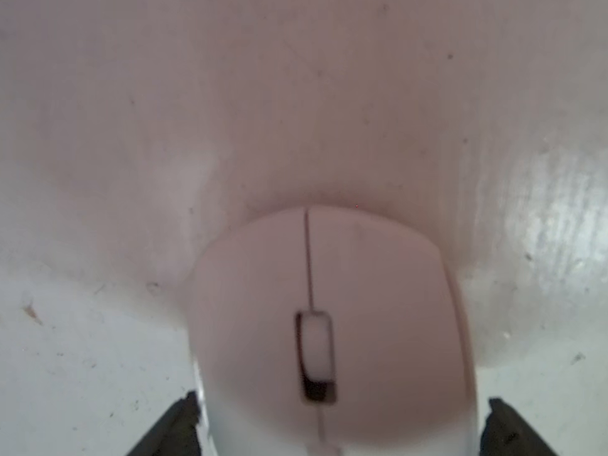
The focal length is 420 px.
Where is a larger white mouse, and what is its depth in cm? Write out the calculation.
Location: (327, 332)
Edges: (204, 416), (472, 369)
Size in the image = √((472 − 204)² + (416 − 369)²) = 272 px
True size ≈ 5.6 cm
Depth = focal length × true size ÷ size in the image = 420 × 5.6 ÷ 272 = 8.6 cm
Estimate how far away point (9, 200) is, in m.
0.097
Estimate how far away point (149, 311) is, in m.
0.110
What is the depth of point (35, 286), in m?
0.110
